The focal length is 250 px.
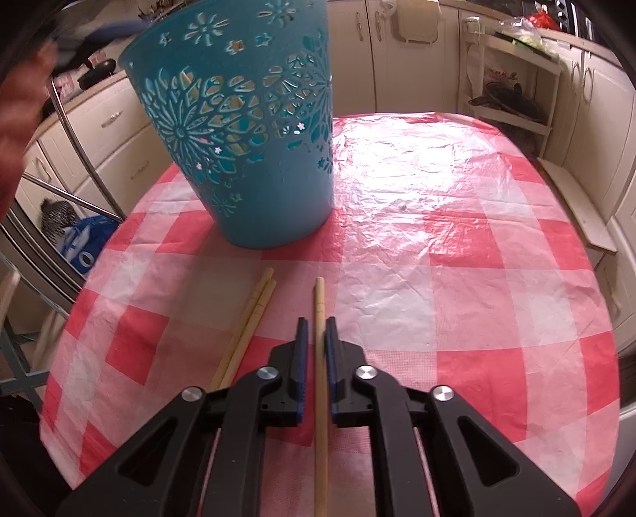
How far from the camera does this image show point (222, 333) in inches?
5.41

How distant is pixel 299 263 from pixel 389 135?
0.666ft

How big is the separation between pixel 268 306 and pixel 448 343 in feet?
0.352

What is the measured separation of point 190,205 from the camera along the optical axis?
0.228 metres

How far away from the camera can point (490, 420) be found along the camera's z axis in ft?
0.266

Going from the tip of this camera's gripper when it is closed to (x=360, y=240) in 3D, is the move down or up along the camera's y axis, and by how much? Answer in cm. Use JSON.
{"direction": "up", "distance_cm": 5.4}

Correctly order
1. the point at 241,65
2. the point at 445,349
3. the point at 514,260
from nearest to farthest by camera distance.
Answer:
the point at 241,65 → the point at 445,349 → the point at 514,260

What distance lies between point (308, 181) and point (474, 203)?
0.139 metres

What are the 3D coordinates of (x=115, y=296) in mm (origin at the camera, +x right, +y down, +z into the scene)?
(-187, 28, 167)

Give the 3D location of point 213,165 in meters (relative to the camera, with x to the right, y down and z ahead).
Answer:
(-0.056, -0.054, 0.114)

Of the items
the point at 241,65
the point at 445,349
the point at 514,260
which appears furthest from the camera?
the point at 514,260

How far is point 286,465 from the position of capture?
8.9 cm

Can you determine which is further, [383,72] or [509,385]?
[383,72]

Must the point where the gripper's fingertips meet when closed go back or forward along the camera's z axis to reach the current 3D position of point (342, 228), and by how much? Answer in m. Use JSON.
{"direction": "forward", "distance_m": 0.047}

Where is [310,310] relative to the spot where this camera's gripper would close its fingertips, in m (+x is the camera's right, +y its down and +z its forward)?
(-0.006, -0.011, 0.012)

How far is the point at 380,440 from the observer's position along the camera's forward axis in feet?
0.166

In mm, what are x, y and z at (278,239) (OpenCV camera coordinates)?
(-28, -19, 168)

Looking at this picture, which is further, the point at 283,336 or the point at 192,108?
the point at 283,336

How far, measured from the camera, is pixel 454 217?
6.50 inches

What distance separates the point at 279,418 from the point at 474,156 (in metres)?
0.288

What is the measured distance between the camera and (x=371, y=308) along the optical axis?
5.33 inches

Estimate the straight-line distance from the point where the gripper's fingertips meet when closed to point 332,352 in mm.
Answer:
37

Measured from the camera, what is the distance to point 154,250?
0.195m

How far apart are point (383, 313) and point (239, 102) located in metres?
0.130

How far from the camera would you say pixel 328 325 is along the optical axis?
0.114 meters

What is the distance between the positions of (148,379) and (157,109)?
0.162 m

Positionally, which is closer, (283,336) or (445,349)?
(445,349)
